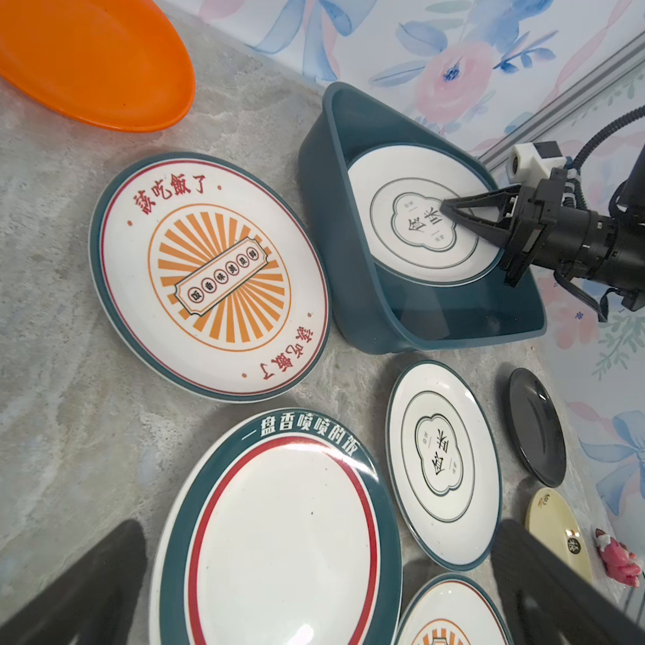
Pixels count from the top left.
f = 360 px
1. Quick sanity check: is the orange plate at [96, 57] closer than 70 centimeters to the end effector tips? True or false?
true
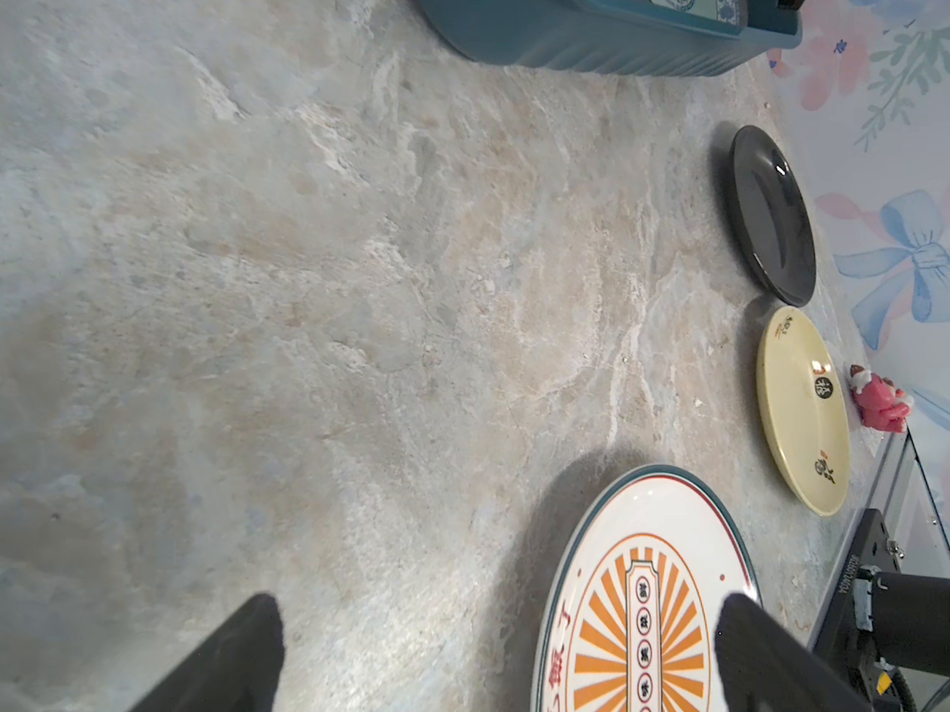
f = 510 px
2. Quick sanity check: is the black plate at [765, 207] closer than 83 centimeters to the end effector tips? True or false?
true
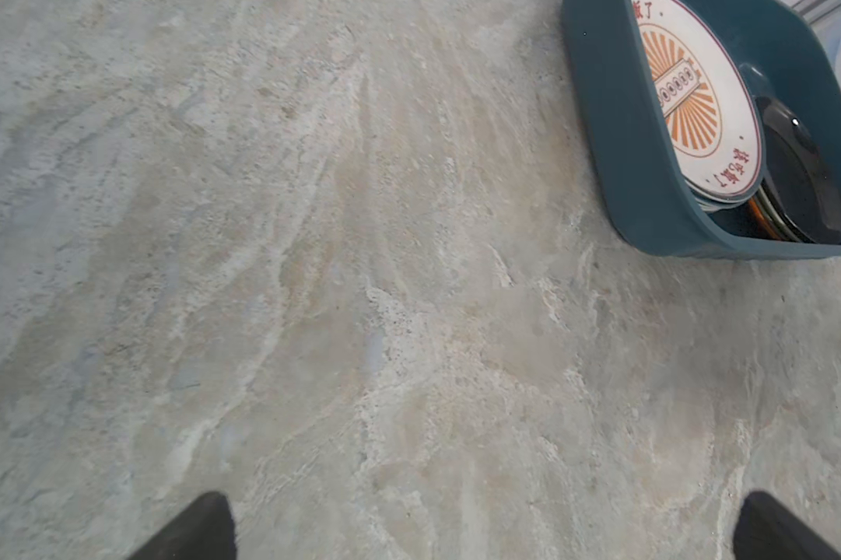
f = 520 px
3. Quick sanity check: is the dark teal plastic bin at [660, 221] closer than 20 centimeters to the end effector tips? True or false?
false
